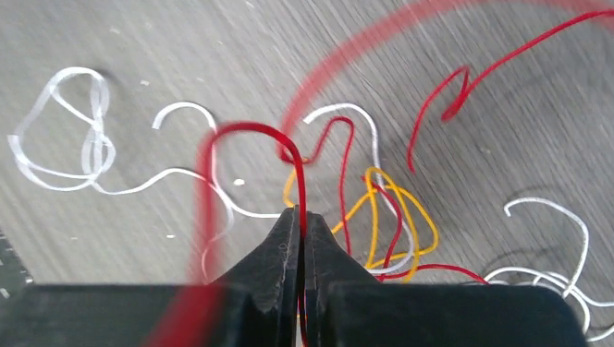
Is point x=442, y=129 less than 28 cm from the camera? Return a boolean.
true
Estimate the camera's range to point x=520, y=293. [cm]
3.4 cm
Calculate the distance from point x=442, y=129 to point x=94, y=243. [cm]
23.5 cm
